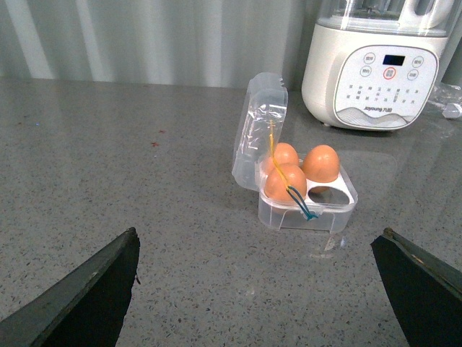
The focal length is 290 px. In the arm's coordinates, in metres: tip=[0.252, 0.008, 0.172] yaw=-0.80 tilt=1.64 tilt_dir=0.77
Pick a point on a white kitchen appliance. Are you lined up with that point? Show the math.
White kitchen appliance: at (376, 50)
Spot straight below the gripper: below the picture
Gap right in the picture ≈ 0.208 m
Gap up in the picture ≈ 0.384 m
Picture right, in the arm's axes = (cos(yaw), sin(yaw)) = (cos(-0.80), sin(-0.80)) = (0.697, -0.717)
Picture up, in the arm's axes = (-sin(yaw), cos(yaw)) = (0.717, 0.697)
Move = gap right * picture right + gap up * picture up = 0.208 * (0.697, -0.717) + 0.384 * (0.717, 0.697) = (0.420, 0.119) m
Target = tip + move = (0.252, 0.008) + (0.420, 0.119) = (0.672, 0.127) m
Length of the move = sqrt(0.420^2 + 0.119^2) = 0.437 m
Lined up (within 0.02 m)? 0.437 >= 0.02, so no
